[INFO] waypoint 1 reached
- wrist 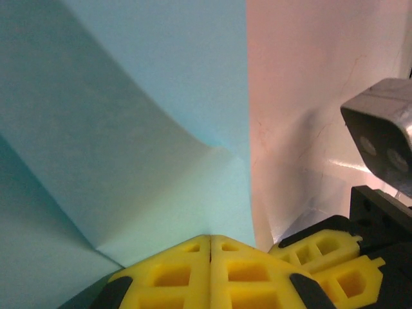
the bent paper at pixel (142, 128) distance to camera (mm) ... 63
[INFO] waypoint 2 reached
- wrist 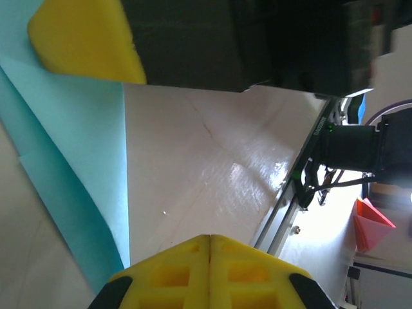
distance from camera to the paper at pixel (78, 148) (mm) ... 104
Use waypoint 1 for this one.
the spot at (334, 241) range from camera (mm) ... 123
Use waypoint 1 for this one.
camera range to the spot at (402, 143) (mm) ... 89
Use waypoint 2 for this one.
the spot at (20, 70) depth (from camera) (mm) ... 87
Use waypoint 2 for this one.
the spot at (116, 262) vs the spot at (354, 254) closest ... spot at (116, 262)
